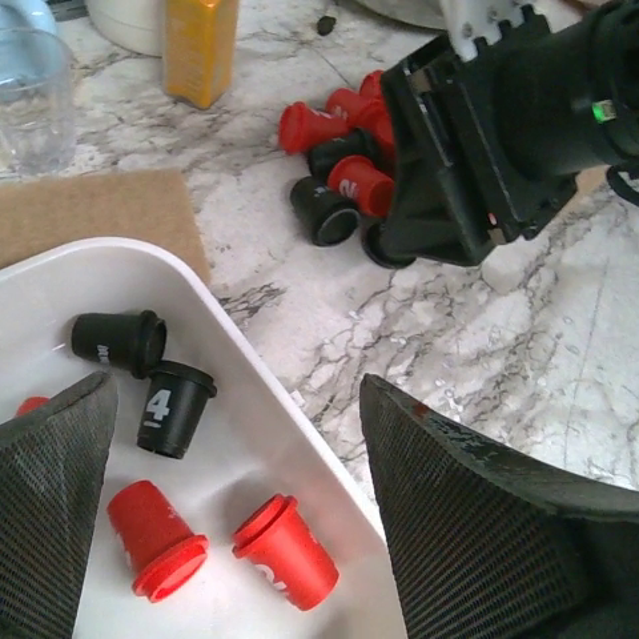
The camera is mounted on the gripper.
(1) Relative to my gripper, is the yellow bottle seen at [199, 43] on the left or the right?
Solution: left
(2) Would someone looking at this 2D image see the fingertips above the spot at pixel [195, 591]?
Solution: yes
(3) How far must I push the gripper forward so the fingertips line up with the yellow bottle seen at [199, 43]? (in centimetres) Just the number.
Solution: 29.2
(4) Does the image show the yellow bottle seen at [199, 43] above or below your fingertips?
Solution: above
